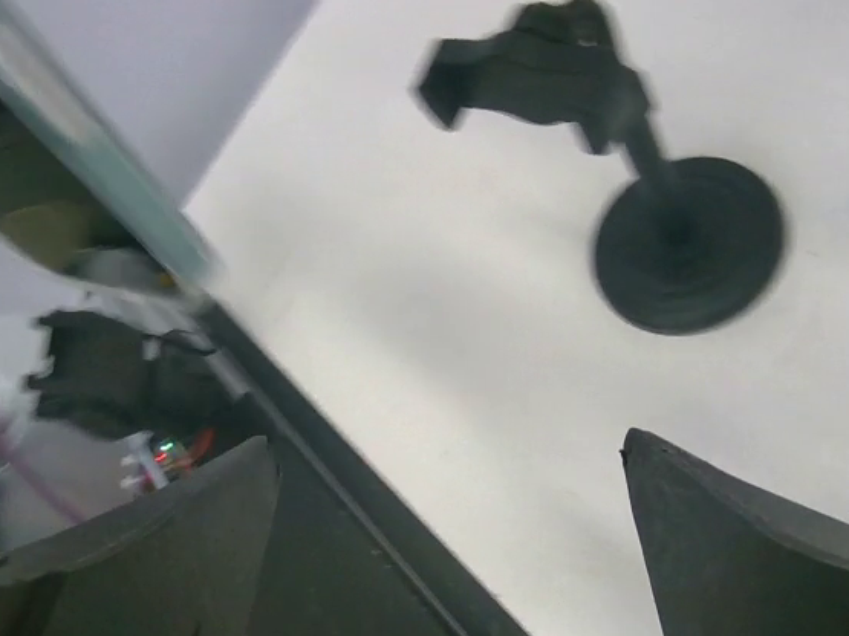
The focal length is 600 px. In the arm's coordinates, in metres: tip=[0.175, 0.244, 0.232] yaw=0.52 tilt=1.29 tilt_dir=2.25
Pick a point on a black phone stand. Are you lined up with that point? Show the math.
Black phone stand: at (689, 245)
Where the gripper would land if lowered straight down: (654, 531)
Error right in the image ≈ 0.043 m
Error up in the image ≈ 0.158 m
Image right, in the arm's axes = (cos(yaw), sin(yaw)) = (cos(0.52), sin(0.52)) = (0.868, 0.497)
Image up, in the arm's axes = (-sin(yaw), cos(yaw)) = (-0.497, 0.868)
Move = error right × image right + error up × image up = 0.043 × (0.868, 0.497) + 0.158 × (-0.497, 0.868) = (-0.041, 0.159) m
Target = tip + move = (0.175, 0.244) + (-0.041, 0.159) = (0.134, 0.403) m
Length of the move = √((-0.041)² + 0.159²) = 0.164 m
Lined up (within 0.02 m)? 0.164 ≥ 0.02, so no
